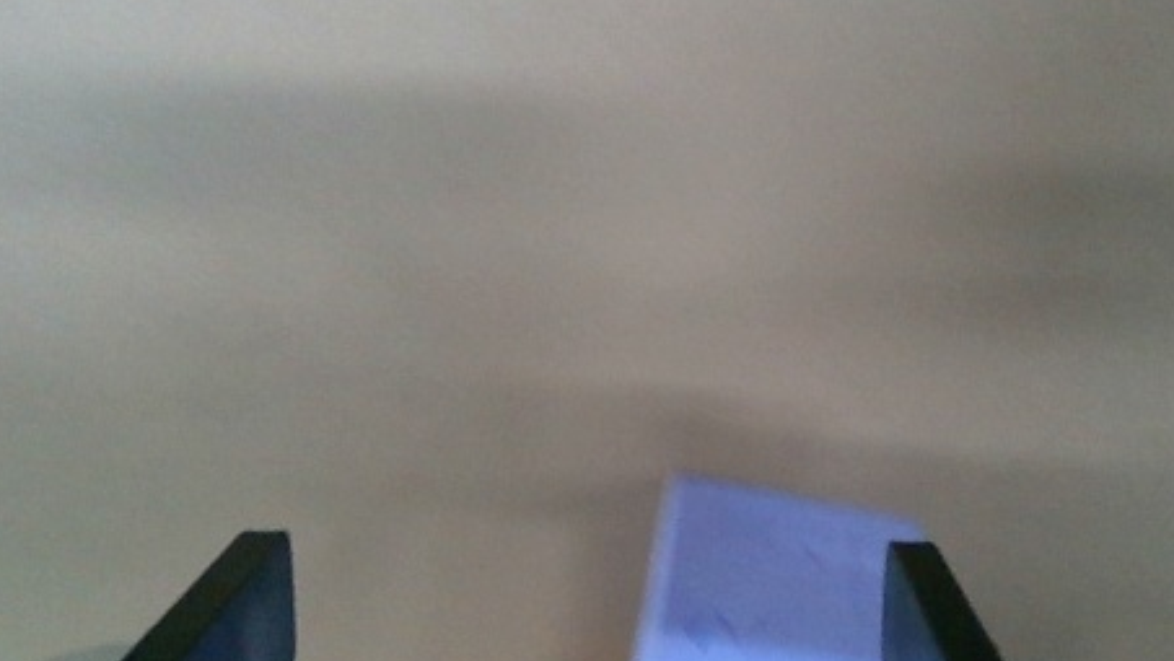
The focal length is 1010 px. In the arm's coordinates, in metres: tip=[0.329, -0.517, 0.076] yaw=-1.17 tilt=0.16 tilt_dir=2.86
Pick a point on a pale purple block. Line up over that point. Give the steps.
Pale purple block: pixel (763, 654)
Spot straight below the gripper: (645, 395)
Offset right in the picture ≈ 0.029 m
Offset up in the picture ≈ -0.031 m
Picture right, in the arm's axes = (cos(yaw), sin(yaw)) = (cos(-1.17), sin(-1.17)) = (0.390, -0.921)
Picture up, in the arm's axes = (-sin(yaw), cos(yaw)) = (0.921, 0.390)
Move = offset right × picture right + offset up × picture up = 0.029 × (0.390, -0.921) + (-0.031) × (0.921, 0.390) = (-0.017, -0.039) m
Target = tip + move = (0.329, -0.517) + (-0.017, -0.039) = (0.312, -0.556) m
Length of the move = √((-0.017)² + (-0.039)²) = 0.043 m
Lined up to begin with (within 0.02 m)? 0.043 ≥ 0.02, so no
